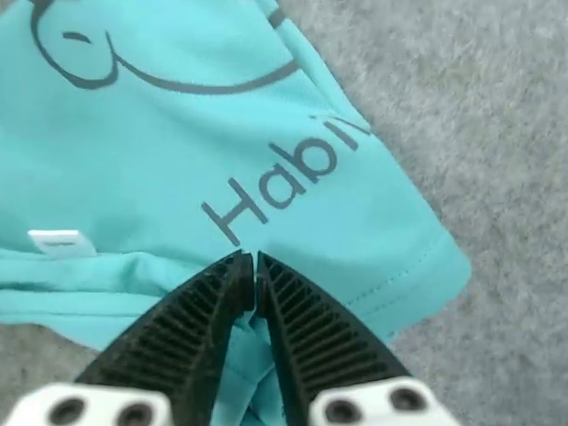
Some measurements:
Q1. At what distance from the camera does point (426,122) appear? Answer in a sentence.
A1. In this image, the depth of point (426,122) is roughly 15.9 cm.

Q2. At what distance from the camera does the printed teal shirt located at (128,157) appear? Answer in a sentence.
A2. In this image, the depth of the printed teal shirt located at (128,157) is roughly 14.9 cm.

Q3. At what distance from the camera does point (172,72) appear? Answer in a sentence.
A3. In this image, the depth of point (172,72) is roughly 14.2 cm.

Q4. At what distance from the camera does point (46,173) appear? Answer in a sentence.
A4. In this image, the depth of point (46,173) is roughly 14.8 cm.

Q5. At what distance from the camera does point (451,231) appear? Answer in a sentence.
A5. In this image, the depth of point (451,231) is roughly 17.1 cm.

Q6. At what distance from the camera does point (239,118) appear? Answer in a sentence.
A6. In this image, the depth of point (239,118) is roughly 14.2 cm.

